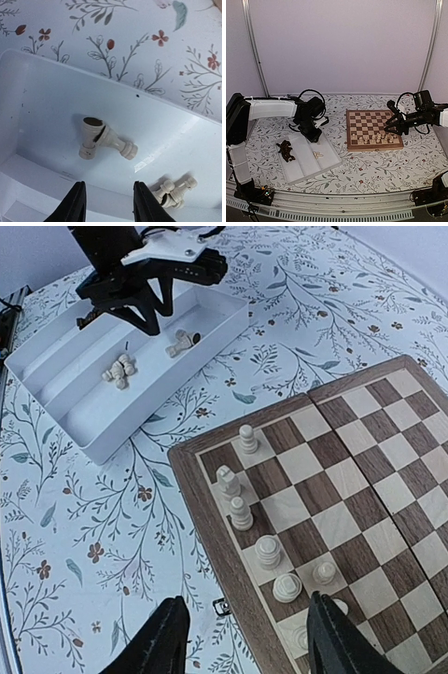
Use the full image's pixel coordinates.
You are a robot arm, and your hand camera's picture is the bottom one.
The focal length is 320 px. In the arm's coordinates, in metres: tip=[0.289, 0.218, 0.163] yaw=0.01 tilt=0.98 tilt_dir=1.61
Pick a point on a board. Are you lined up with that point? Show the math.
Board: at (389, 478)
Spot straight below the gripper: (256, 615)
Gap right in the picture ~ 0.117 m
Gap up in the picture ~ 0.100 m
Picture right, in the arm's axes = (cos(yaw), sin(yaw)) = (cos(0.01), sin(0.01)) = (1.000, 0.010)
Picture up, in the arm's axes = (-sin(yaw), cos(yaw)) = (-0.010, 1.000)
Move = gap right * picture right + gap up * picture up = 0.117 * (1.000, 0.010) + 0.100 * (-0.010, 1.000) = (0.116, 0.101) m
New position = tip + move = (0.289, 0.218) + (0.116, 0.101) = (0.405, 0.319) m
Distance to move = sqrt(0.116**2 + 0.101**2) = 0.154 m
Lined up (within 0.02 m)? 0.154 >= 0.02, so no
